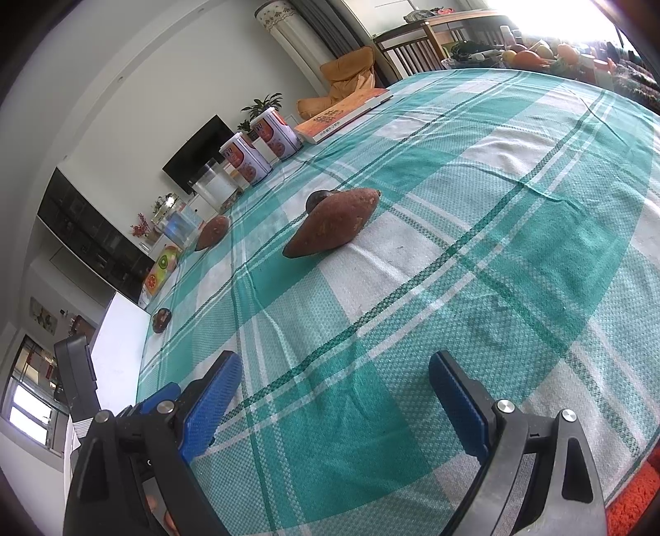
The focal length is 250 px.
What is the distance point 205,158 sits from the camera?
7.630 ft

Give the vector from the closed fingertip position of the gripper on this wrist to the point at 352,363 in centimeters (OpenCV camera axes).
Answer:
(1.0, 1.0, 1.2)

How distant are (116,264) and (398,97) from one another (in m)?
3.602

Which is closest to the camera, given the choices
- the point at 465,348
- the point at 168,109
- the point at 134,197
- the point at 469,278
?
the point at 465,348

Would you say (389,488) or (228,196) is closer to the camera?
(389,488)

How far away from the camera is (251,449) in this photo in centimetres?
13.8

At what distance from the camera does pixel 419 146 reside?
9.63 inches

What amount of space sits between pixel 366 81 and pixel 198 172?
1.563 m

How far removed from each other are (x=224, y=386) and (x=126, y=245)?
3.460 m

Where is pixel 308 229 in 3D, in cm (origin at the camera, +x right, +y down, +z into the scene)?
(-2.1, -4.4, 20.3)

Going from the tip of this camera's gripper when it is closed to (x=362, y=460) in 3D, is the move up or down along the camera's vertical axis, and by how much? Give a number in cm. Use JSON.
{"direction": "down", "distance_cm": 5.1}

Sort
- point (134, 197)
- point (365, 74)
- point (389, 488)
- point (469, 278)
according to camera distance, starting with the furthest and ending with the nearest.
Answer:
point (134, 197)
point (365, 74)
point (469, 278)
point (389, 488)

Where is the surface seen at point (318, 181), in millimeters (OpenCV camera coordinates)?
(-21, -139, 326)

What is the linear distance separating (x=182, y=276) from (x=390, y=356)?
47.5cm

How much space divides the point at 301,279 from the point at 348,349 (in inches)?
3.54

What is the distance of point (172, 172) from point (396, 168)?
2987 millimetres

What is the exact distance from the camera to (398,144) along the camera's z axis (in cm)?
27.2

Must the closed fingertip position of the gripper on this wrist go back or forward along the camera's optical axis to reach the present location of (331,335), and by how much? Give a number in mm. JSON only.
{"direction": "forward", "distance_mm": 33}

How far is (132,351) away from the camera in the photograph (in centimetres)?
34.6

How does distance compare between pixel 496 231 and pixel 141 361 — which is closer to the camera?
pixel 496 231

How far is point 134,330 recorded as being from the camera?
0.382 meters

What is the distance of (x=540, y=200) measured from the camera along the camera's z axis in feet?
0.407

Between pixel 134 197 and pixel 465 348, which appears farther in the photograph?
pixel 134 197

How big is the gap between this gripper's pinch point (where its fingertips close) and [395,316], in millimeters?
42

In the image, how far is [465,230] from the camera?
0.494 ft

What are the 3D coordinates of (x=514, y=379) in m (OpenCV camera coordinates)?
(0.082, 0.043, 0.087)

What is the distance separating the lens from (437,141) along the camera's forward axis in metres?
0.233
